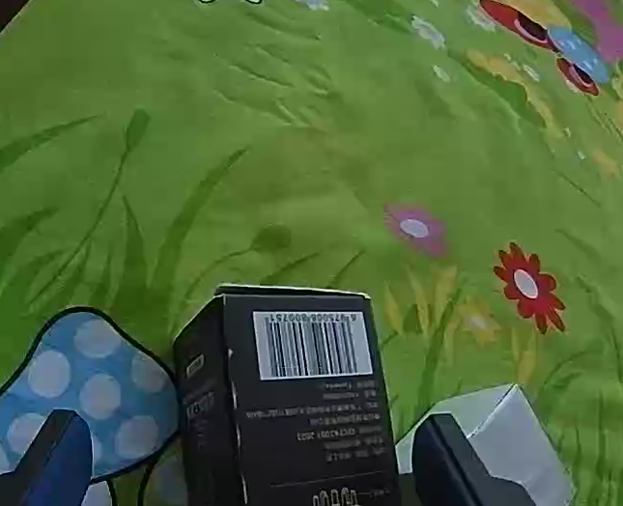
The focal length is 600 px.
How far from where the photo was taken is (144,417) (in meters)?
0.14

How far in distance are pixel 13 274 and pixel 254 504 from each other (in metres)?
0.09

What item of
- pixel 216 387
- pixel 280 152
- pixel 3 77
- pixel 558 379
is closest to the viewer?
pixel 216 387

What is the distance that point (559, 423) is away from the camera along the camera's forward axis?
0.690 ft

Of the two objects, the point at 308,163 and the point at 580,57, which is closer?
the point at 308,163

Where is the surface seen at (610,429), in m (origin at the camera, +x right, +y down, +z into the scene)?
(0.129, 0.073, 0.223)

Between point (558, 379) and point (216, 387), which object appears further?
point (558, 379)

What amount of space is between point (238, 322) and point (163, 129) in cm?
8.4

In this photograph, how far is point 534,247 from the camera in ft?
0.79

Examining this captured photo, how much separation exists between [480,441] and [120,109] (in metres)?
0.14

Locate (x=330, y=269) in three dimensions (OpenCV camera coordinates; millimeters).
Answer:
(6, 5, 187)

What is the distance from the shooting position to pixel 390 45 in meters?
0.25

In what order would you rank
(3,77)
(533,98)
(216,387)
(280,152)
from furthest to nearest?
(533,98), (280,152), (3,77), (216,387)

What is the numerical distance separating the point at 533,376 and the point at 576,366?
0.092 feet

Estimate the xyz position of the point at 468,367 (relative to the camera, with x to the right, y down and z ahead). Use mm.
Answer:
(55, 39, 199)

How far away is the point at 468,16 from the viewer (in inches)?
11.70

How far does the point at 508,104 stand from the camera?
276mm

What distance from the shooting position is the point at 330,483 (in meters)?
0.12

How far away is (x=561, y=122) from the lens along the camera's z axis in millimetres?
296

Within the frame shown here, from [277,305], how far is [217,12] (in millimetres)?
136

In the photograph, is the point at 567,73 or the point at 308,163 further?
the point at 567,73

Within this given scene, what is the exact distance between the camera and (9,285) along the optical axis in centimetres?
14.1

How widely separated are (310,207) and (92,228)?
0.07 meters
